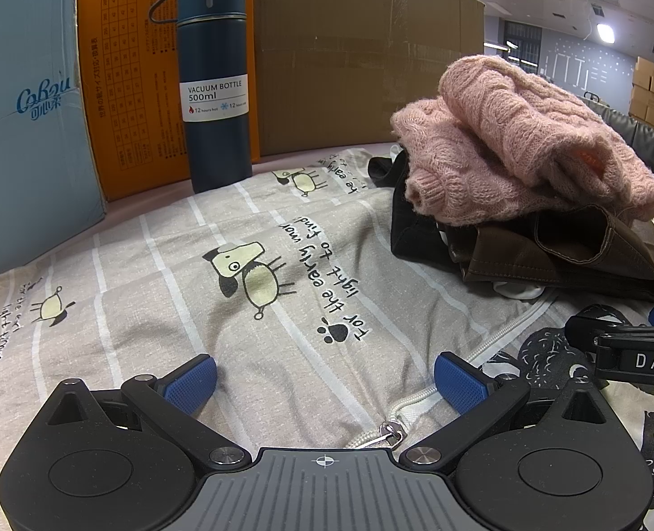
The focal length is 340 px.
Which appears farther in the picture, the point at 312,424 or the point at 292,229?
the point at 292,229

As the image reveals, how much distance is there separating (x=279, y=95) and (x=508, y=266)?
0.33 metres

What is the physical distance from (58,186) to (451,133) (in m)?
0.31

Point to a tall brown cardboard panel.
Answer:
(362, 57)

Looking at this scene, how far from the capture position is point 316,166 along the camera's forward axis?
0.33 m

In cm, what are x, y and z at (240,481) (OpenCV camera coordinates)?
(-1.6, 4.1, 5.3)

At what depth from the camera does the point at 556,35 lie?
3.79m

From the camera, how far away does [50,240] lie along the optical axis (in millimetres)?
231

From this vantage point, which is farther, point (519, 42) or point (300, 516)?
point (519, 42)

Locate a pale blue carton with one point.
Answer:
(16, 115)

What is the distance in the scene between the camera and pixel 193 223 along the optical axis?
241 millimetres

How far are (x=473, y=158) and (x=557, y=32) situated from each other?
6.69 meters

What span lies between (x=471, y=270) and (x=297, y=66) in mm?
324

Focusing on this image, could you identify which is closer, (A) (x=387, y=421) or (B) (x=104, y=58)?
(A) (x=387, y=421)

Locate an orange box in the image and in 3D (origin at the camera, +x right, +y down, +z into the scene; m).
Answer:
(133, 80), at (-0.192, -0.186, 0.256)

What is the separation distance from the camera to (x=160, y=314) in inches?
6.13

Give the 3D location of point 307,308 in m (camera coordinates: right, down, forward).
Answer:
(-0.010, 0.022, 0.171)

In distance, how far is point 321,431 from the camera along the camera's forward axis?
0.12 m

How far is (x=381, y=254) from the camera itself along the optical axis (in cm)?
20.5

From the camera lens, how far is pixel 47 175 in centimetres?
20.8
